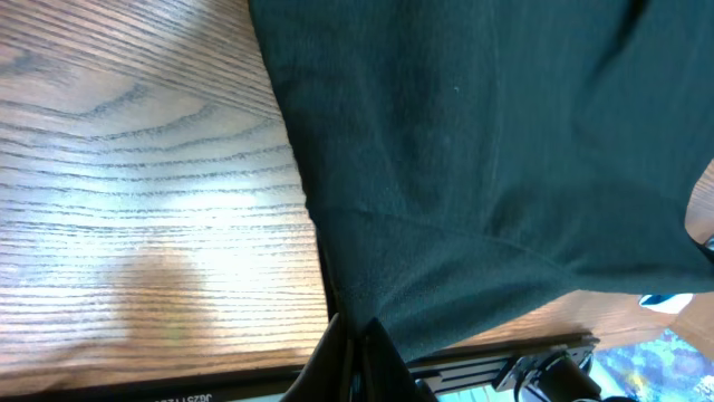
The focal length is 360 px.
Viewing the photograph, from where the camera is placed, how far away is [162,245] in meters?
0.207

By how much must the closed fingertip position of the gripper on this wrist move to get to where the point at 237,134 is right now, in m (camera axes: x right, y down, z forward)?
(-0.064, -0.070, 0.099)

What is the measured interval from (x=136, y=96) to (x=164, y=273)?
106 mm

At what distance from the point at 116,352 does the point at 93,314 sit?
0.121ft

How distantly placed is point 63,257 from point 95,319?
0.159 feet

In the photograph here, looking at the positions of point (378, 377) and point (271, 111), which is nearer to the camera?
point (378, 377)

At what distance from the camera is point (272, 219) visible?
23.1 centimetres

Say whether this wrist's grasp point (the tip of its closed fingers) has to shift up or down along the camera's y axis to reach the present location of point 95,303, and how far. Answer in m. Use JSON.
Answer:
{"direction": "down", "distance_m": 0.025}

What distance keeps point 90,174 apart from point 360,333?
0.544 ft

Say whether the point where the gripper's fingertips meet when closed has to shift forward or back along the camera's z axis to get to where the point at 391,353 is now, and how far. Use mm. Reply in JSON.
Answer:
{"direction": "back", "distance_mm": 25}

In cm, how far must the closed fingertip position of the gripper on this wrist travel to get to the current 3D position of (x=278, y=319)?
20.1

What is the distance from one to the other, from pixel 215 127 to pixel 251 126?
0.060 ft

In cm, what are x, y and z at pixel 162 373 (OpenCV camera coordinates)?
(-13.9, 12.2, 25.6)

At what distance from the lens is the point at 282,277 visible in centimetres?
25.8

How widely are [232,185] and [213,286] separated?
0.074 m

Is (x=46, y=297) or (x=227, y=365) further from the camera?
(x=227, y=365)

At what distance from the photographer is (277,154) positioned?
21.0 centimetres

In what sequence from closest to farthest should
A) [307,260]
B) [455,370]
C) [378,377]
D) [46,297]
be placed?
[378,377] → [46,297] → [307,260] → [455,370]

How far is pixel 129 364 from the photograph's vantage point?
23.9 cm

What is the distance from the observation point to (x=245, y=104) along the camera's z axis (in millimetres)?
189

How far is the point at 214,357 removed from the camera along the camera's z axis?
270 millimetres

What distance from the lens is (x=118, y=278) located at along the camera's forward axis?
206mm

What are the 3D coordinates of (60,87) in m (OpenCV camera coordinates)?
(-0.126, -0.049, 0.152)

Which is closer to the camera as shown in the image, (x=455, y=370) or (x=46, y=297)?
(x=46, y=297)

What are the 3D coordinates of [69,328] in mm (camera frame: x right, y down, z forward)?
(-168, 74, 209)

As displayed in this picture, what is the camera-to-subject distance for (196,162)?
193mm

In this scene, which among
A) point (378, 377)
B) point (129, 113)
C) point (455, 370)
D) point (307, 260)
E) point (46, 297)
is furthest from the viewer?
point (455, 370)
